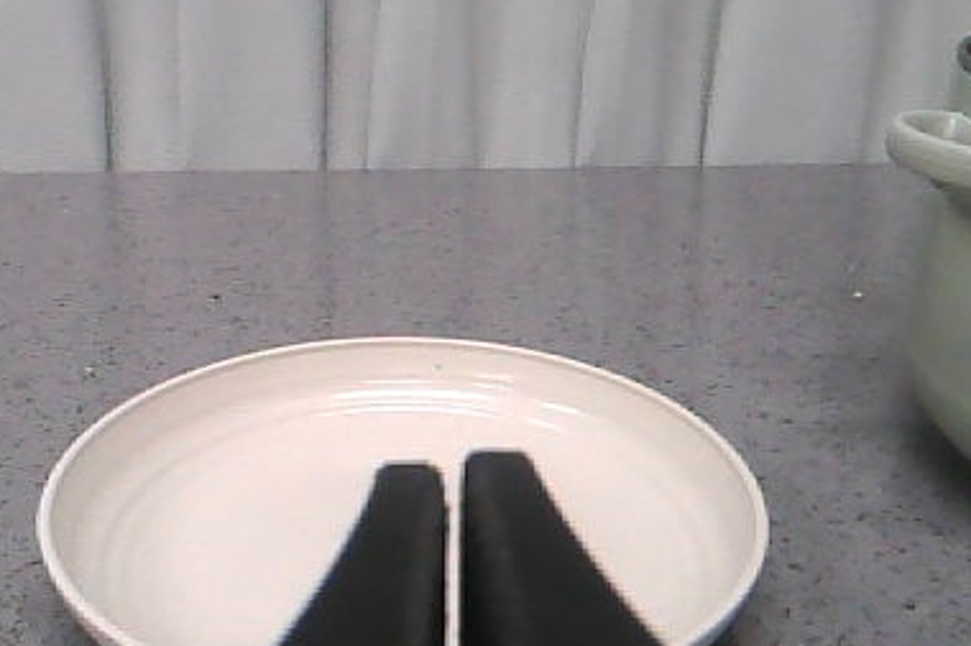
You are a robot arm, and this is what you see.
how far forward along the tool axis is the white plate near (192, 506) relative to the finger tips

About 0.220m, forward only.

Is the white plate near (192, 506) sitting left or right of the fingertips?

Looks like left.

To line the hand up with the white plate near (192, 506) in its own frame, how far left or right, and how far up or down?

It's 0.071m to the left and 0.145m down in the gripper's frame.

